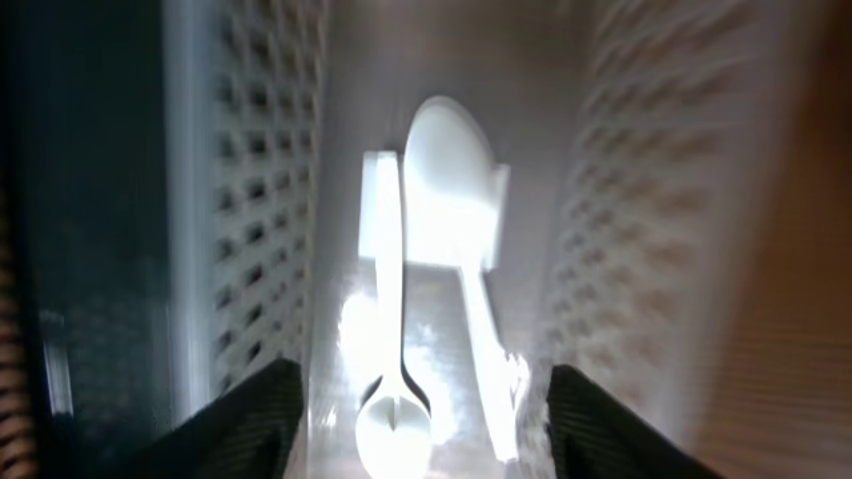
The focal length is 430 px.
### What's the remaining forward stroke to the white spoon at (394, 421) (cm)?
~8.0 cm

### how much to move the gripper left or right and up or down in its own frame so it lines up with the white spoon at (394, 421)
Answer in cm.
left: 1.4 cm; down: 9.6 cm

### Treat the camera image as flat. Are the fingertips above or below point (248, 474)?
above

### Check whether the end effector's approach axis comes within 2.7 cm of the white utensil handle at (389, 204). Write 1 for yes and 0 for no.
1

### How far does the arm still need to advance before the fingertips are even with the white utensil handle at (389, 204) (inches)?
~3.9 in

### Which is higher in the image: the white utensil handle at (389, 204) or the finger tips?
the white utensil handle at (389, 204)

